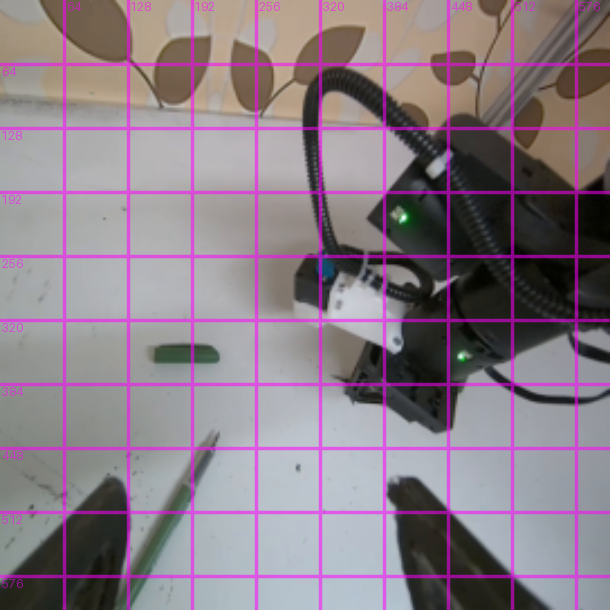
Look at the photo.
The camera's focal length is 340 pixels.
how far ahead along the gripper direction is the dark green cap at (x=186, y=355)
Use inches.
7.7 inches

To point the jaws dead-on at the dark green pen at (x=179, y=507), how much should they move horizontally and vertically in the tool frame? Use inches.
left by 2.4 inches and down by 5.9 inches

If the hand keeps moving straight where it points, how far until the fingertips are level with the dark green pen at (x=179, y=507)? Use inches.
4.0 inches

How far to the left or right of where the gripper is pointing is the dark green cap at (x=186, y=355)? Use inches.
left by 2.6 inches

